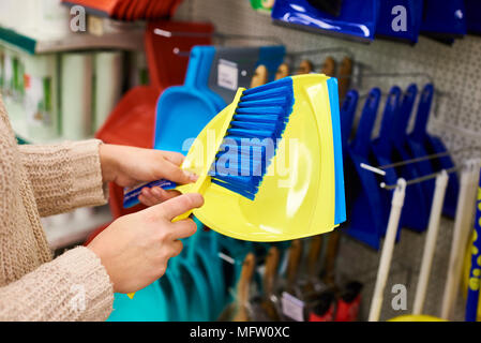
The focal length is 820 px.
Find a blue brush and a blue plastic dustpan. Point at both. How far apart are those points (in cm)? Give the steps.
Blue brush: at (244, 139), depth: about 106.2 cm
Blue plastic dustpan: at (364, 180), depth: about 132.8 cm
Offset across the image: about 20.3 cm
Depth offset = 132.8 - 106.2 = 26.6 cm
Distance = sqrt(offset across the image^2 + depth offset^2) = sqrt(20.3^2 + 26.6^2) = 33.5 cm
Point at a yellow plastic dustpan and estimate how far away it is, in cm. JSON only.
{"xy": [285, 177], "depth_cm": 110.7}
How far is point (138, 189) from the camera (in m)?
1.19
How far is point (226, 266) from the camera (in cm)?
155.2
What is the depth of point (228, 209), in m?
1.11
